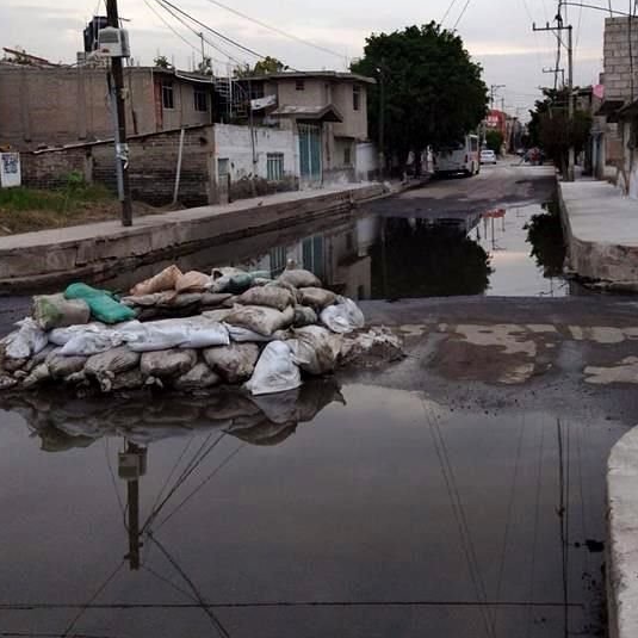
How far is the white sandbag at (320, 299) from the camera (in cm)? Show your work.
Endpoints: (300, 289), (334, 303)
Actual size: about 37.3 cm
Size in the image = sqrt((334 - 300)^2 + (303 - 289)^2) = 37 px
Focal length: about 910 px
Depth = focal length * actual size / size in the image = 910 * 37.3 / 37 = 917.4 cm
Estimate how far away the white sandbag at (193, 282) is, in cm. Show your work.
Endpoints: (175, 285), (212, 281)
Actual size: about 38.6 cm
Size in the image = sqrt((212 - 175)^2 + (285 - 281)^2) = 37 px
Depth = focal length * actual size / size in the image = 910 * 38.6 / 37 = 949.4 cm
